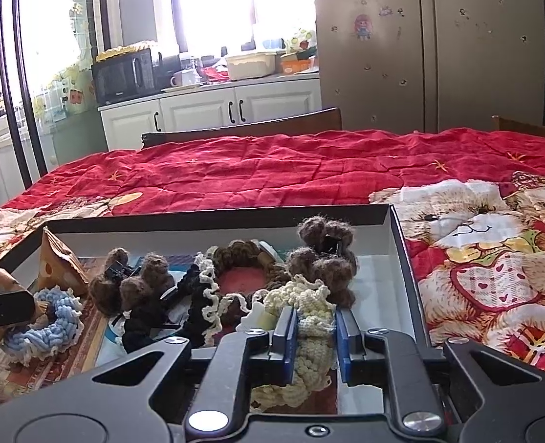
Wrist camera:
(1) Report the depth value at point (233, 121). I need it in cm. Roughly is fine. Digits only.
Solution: 182
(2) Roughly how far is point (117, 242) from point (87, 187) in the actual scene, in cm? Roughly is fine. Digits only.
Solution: 28
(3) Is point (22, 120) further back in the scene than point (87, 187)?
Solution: Yes.
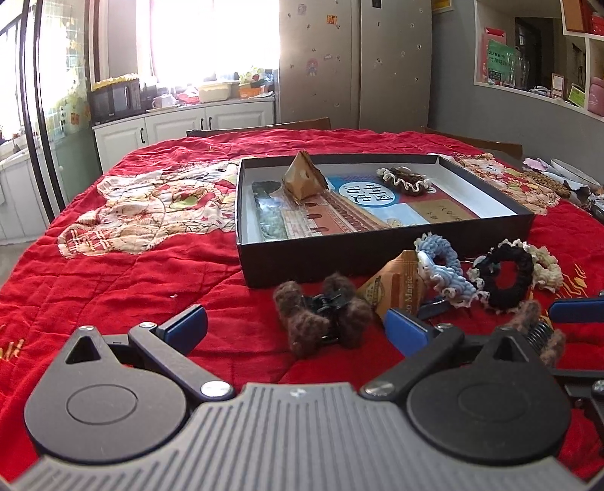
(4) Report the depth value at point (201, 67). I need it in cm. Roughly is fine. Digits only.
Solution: 186
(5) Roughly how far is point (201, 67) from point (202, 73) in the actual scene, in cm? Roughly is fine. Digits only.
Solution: 5
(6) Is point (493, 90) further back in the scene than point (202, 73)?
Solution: No.
